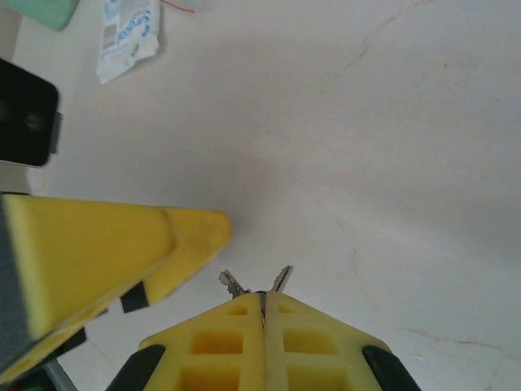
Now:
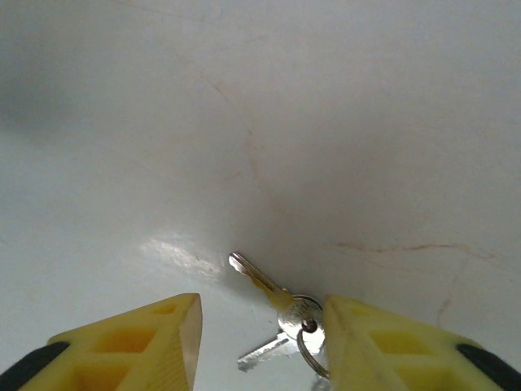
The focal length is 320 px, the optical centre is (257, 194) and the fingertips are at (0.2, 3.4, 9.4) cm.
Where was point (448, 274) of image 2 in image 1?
[489, 367]
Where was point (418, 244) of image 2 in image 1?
[465, 340]
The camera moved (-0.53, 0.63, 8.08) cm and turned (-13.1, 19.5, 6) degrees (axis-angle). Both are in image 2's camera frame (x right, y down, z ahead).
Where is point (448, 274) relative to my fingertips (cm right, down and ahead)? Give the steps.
Match in image 1: (489, 367)
Lens distortion: small
Corrected for the turn = (489, 367) rotated by (13.1, -19.5, -6) degrees = (350, 249)
Disparity in x = 350 - 448 = -98 px
Pixels from centre = 350 - 257 = 93 px
Depth = (focal length * move right - pixels from centre * move ahead) / disparity = (320 * (-0.53) - 93 * 8.08) / (-98) = (-169.6 - 751.44) / (-98) = -921.04 / (-98) = 9.4 cm
Right of the camera = (x - centre x) * depth / focal length = (448 - 257) * 9.4 / 320 = 5.6 cm
Down from the camera = (y - centre y) * depth / focal length = (274 - 194) * 9.4 / 320 = 2.4 cm
From the fingertips = (right, down, depth) - fingertips = (5.6, 2.4, 9.4) - (0.2, 3.4, 9.4) = (5.4, -1.0, 0.0) cm
Between the fingers? no
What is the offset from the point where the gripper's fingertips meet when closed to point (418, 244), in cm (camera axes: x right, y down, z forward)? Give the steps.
Match in image 1: (465, 340)
Lens distortion: small
Corrected for the turn = (465, 340) rotated by (13.1, -19.5, -6) degrees = (334, 232)
Disparity in x = 334 - 418 = -84 px
Pixels from centre = 334 - 257 = 77 px
Depth = (focal length * move right - pixels from centre * move ahead) / disparity = (320 * (-0.53) - 77 * 8.08) / (-84) = (-169.6 - 622.16) / (-84) = -791.76 / (-84) = 9.4 cm
Right of the camera = (x - centre x) * depth / focal length = (418 - 257) * 9.4 / 320 = 4.7 cm
Down from the camera = (y - centre y) * depth / focal length = (244 - 194) * 9.4 / 320 = 1.5 cm
From the fingertips = (right, down, depth) - fingertips = (4.7, 1.5, 9.4) - (0.2, 3.4, 9.4) = (4.5, -1.9, 0.0) cm
Between the fingers? maybe
